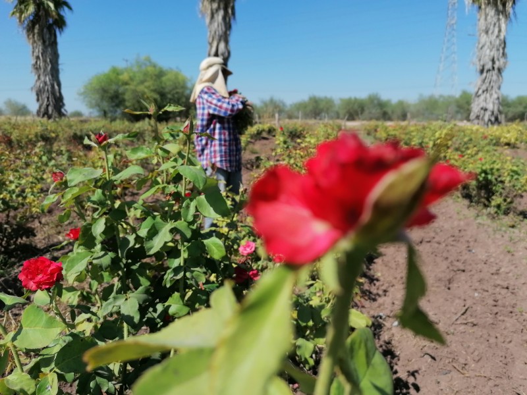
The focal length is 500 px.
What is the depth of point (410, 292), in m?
1.568
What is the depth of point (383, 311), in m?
4.155
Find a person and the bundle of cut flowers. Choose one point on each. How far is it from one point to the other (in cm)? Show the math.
Person: pixel (218, 126), depth ≈ 463.0 cm
Bundle of cut flowers: pixel (243, 114), depth ≈ 480.0 cm
Gap in the image plane ≈ 26.4 cm
Depth gap = 480.0 - 463.0 = 17.0 cm
Total distance = sqrt(gap in the image plane^2 + depth gap^2) = sqrt(26.4^2 + 17.0^2) = 31.4 cm
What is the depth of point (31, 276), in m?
2.469
